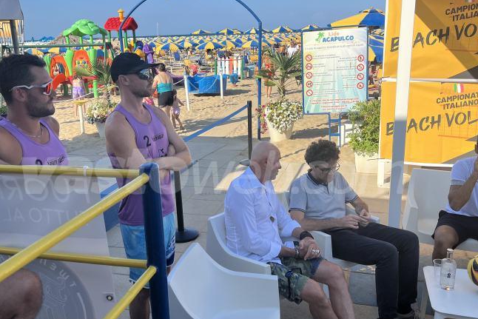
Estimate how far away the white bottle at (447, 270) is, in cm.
263.1
